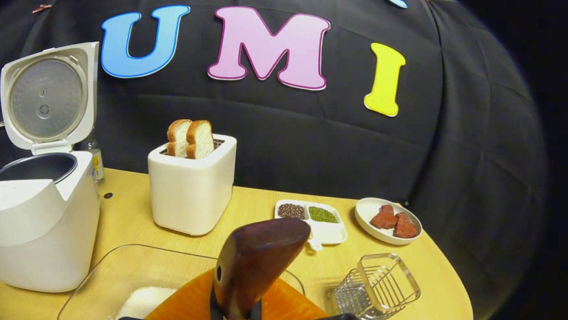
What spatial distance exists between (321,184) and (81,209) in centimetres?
70.1

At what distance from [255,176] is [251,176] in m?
0.013

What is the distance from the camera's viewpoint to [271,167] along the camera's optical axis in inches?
26.97

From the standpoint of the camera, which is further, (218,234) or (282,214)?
(282,214)

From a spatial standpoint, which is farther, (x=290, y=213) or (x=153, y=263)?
(x=290, y=213)

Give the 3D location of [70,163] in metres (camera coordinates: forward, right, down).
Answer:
(0.215, -0.352, -0.004)

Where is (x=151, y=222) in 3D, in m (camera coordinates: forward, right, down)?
(0.336, -0.256, 0.140)

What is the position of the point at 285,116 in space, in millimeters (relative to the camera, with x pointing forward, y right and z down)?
(640, 9, -150)

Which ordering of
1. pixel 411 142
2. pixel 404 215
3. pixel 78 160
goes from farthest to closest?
1. pixel 411 142
2. pixel 404 215
3. pixel 78 160

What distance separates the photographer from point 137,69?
0.476 m

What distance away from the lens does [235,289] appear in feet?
0.230

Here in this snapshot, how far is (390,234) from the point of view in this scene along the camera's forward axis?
1.448 ft

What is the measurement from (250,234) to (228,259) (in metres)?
0.015

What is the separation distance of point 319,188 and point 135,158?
65.6cm

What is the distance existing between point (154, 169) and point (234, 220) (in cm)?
20.7

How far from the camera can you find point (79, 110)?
0.767 feet

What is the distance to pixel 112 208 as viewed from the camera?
336 millimetres

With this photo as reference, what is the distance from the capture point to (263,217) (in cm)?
44.5

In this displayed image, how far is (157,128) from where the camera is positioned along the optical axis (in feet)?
1.830

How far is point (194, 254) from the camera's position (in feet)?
0.951

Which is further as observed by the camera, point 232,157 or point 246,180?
point 246,180

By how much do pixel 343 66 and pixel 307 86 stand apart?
161mm

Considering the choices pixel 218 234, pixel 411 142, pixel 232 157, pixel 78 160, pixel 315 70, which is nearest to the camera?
pixel 78 160
